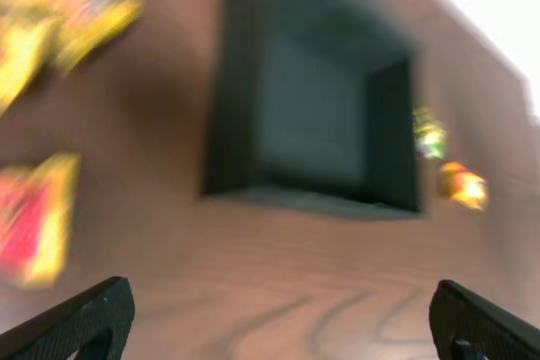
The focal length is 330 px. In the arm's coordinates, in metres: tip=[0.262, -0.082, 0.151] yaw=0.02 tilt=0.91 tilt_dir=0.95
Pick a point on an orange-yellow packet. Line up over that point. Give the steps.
Orange-yellow packet: pixel (13, 201)
Where the gripper would land: (132, 271)
Offset right in the image ≈ -0.068 m
Offset up in the image ≈ 0.037 m
Image right, in the arm's axes = (cos(yaw), sin(yaw)) = (cos(0.02), sin(0.02)) = (1.000, 0.020)
Image up, in the arm's axes = (-sin(yaw), cos(yaw)) = (-0.020, 1.000)
Move = offset right · image right + offset up · image up = -0.068 · (1.000, 0.020) + 0.037 · (-0.020, 1.000) = (-0.069, 0.036) m
Target = tip + move = (0.262, -0.082) + (-0.069, 0.036) = (0.193, -0.046) m
Length of the move = √((-0.069)² + 0.036²) = 0.078 m
Lined up before the move (within 0.02 m)? 0.078 ≥ 0.02, so no
